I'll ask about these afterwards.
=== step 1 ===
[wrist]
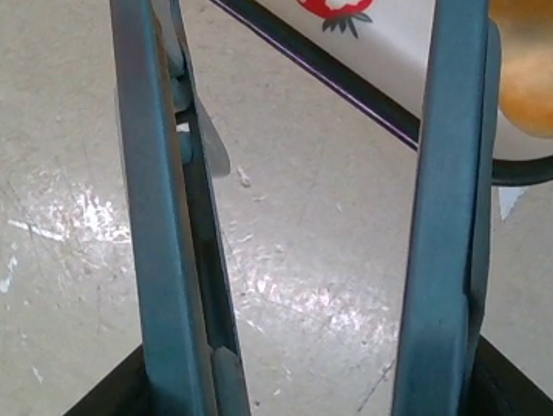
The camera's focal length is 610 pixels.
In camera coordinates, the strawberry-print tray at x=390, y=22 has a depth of 20.3 cm.
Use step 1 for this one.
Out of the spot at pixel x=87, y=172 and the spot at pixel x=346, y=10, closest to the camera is the spot at pixel x=346, y=10.
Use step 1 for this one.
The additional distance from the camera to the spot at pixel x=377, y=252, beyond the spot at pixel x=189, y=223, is 14.5 cm.
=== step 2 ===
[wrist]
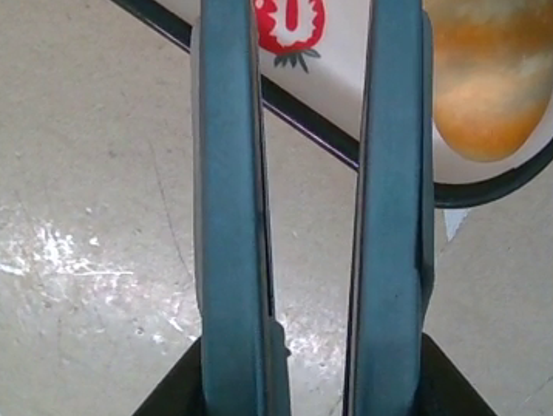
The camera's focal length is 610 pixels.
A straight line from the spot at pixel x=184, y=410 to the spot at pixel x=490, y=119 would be 14.8 cm long.
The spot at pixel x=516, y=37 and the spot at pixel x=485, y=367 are 13.4 cm apart.
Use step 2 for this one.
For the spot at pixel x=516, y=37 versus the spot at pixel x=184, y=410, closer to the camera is the spot at pixel x=184, y=410.
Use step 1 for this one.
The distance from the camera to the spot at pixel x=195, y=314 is 8.6 cm.
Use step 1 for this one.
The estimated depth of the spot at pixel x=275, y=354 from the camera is 25.6 cm.
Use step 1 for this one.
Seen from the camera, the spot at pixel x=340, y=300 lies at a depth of 24.3 cm.
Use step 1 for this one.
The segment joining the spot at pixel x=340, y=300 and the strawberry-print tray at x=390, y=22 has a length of 10.9 cm.
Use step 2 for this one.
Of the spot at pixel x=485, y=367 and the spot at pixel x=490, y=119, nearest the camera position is the spot at pixel x=490, y=119.
